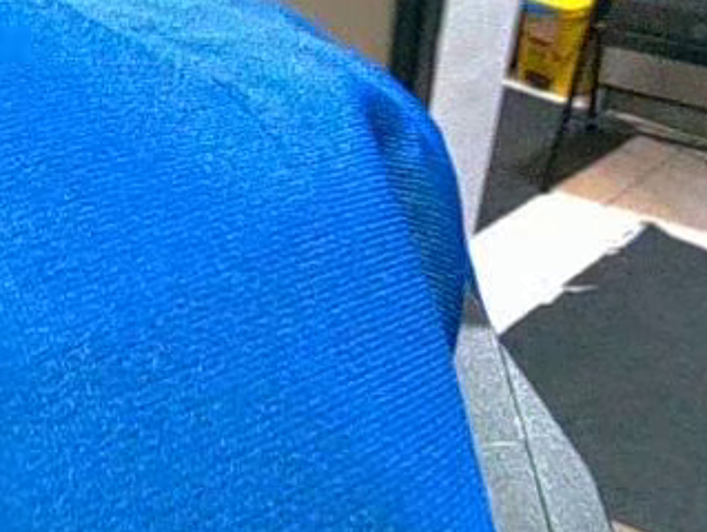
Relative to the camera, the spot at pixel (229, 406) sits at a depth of 6.2 cm.
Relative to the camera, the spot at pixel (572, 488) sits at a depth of 8.0 cm.
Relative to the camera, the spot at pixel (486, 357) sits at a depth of 9.1 cm.
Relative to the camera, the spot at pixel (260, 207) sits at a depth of 6.4 cm.
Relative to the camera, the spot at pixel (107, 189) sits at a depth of 6.2 cm.
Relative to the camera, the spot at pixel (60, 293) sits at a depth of 6.0 cm.
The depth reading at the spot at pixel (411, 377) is 6.6 cm.
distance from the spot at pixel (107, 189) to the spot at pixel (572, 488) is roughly 4.7 cm
